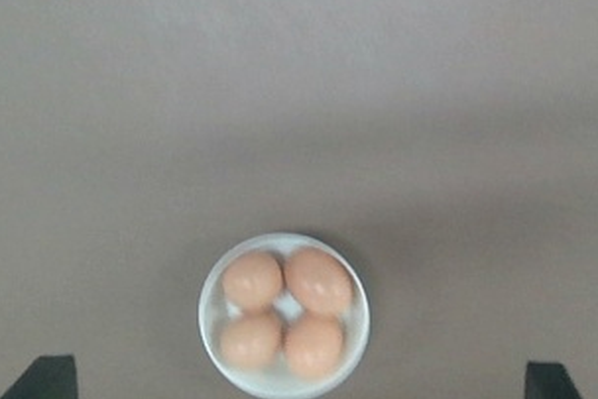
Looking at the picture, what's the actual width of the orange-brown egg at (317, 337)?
4.1 cm

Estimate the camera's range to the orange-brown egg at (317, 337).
54.1 cm

